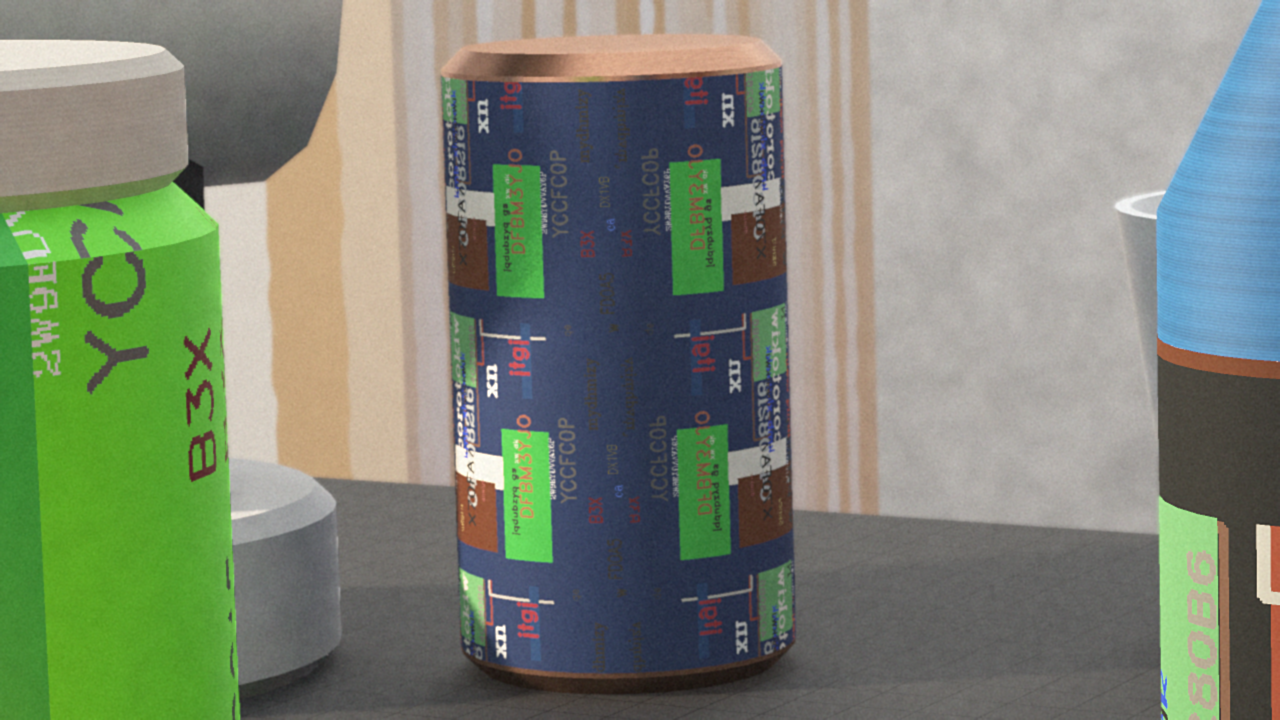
I'd like the distance from the camera to the can at (620, 360).
1: 333.1 cm
2: 160.9 cm
3: 77.7 cm
4: 37.5 cm
-> 3
I'd like the distance from the camera to point (383, 194).
1: 374.8 cm
2: 122.9 cm
3: 214.6 cm
-> 3
I'd like the distance from the camera to point (527, 138).
1: 308.2 cm
2: 77.6 cm
3: 154.6 cm
4: 38.9 cm
-> 2
